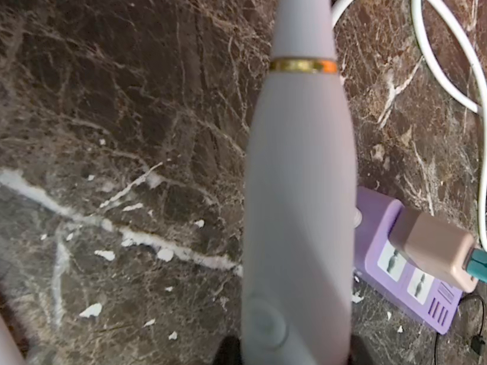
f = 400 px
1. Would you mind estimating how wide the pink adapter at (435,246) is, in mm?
Somewhere near 31 millimetres.
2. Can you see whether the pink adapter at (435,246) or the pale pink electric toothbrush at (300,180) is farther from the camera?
Probably the pink adapter.
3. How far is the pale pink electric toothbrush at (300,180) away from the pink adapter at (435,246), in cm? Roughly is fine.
Roughly 19 centimetres.
